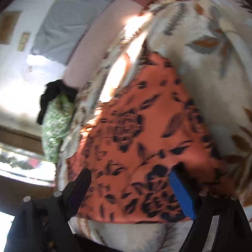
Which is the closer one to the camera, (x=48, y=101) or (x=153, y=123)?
(x=153, y=123)

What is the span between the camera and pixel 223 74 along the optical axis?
103mm

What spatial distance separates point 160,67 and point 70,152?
0.570 meters

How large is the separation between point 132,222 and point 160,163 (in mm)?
90

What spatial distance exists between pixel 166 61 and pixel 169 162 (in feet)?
0.487

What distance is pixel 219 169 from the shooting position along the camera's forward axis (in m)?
0.077

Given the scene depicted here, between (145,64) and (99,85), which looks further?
(99,85)

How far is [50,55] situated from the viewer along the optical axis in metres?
0.578

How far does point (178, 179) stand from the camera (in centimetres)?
8.3

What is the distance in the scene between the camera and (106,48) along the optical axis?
0.508 meters

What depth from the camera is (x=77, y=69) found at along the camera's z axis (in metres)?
0.590

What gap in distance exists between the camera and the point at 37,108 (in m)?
1.019

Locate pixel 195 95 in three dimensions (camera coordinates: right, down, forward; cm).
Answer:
(8.9, -4.1, 13.2)

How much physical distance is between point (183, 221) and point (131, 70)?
34.6 cm

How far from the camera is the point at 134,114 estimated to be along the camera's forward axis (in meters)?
0.190

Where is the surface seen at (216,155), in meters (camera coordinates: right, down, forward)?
(0.081, 0.025, 0.081)

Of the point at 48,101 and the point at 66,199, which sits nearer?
the point at 66,199
